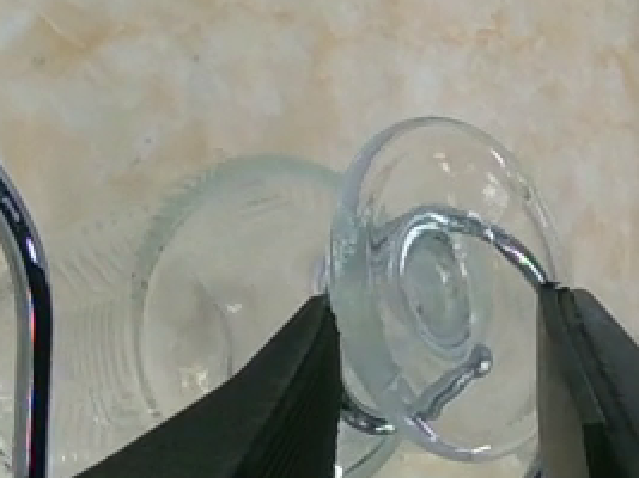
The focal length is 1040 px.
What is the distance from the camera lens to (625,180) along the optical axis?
804mm

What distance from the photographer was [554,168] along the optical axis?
74.0 cm

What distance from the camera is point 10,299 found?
47.1cm

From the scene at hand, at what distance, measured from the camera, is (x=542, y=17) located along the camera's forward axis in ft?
2.444

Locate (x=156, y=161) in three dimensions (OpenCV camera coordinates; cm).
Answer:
(-7.9, -3.9, 52.8)

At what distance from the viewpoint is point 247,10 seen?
56.9 centimetres

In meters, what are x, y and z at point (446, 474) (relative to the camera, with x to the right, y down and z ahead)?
(0.080, 0.145, 0.644)

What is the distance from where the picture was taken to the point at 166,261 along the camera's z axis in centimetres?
52.6

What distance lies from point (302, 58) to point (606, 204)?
30.7 centimetres

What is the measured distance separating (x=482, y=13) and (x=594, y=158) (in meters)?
0.156

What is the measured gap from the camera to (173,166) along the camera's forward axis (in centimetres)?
53.3

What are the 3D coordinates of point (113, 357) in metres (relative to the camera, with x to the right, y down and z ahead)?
(-0.094, 0.055, 0.506)

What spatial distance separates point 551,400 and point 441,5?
0.582m

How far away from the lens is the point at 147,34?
0.528m

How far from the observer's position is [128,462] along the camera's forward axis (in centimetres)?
8.8
